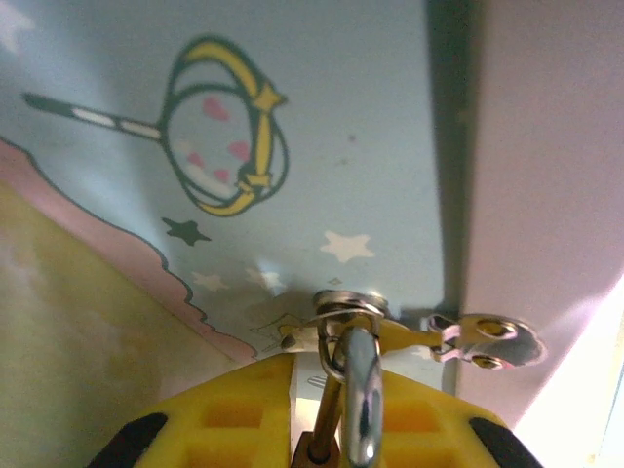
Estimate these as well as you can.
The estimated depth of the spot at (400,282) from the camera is 7cm.
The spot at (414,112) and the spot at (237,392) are 6cm apart.
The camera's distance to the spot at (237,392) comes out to 7cm.
